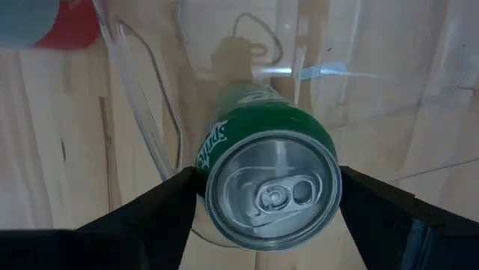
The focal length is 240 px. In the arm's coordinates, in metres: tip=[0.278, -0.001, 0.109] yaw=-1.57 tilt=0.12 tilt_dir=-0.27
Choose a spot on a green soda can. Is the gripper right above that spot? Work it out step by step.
Green soda can: at (273, 187)
Going straight down, the gripper lands at: (263, 179)
Offset right in the picture ~ 0.002 m
Offset up in the picture ~ 0.001 m
Picture right, in the arm's axes = (cos(yaw), sin(yaw)) = (cos(-1.57), sin(-1.57)) = (0.001, -1.000)
Picture up, in the arm's axes = (-sin(yaw), cos(yaw)) = (1.000, 0.001)
Move = offset right * picture right + offset up * picture up = 0.002 * (0.001, -1.000) + 0.001 * (1.000, 0.001) = (0.001, -0.002) m
New position = tip + move = (0.278, -0.001) + (0.001, -0.002) = (0.279, -0.003) m
Distance to move = sqrt(0.001**2 + (-0.002)**2) = 0.002 m
Lined up (within 0.02 m)? 0.002 < 0.02, so yes
